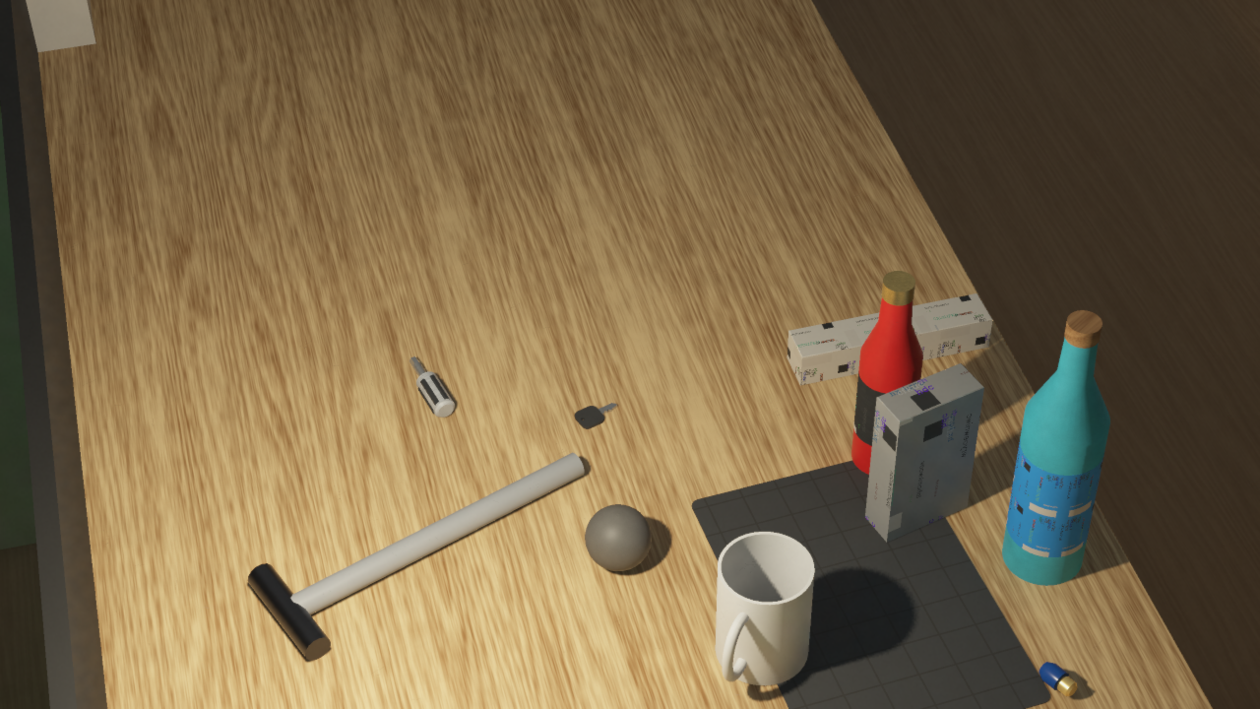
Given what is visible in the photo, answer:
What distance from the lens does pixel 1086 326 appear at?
6.140 feet

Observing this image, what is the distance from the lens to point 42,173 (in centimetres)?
238.5

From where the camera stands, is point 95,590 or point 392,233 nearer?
point 95,590

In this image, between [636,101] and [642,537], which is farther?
[636,101]

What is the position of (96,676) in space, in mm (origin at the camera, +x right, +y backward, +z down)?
(-466, -1908, 282)

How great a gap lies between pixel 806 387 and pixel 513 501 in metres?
0.34

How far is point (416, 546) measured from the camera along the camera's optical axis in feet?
6.78

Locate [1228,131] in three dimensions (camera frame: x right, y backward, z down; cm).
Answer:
(108.5, -396.3, -40.5)

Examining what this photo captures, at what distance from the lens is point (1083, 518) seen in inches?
78.80

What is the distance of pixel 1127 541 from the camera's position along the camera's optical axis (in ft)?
10.64

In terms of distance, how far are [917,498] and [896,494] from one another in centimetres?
3.3

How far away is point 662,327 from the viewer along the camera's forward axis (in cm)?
232.0

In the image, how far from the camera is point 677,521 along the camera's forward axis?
6.947 feet

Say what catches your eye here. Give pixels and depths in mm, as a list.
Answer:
- hammer (397, 555): 2057 mm

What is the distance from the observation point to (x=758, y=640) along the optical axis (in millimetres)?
1927

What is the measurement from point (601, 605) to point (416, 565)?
0.18 metres

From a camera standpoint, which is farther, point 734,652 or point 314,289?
point 314,289

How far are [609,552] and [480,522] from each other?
14.3cm
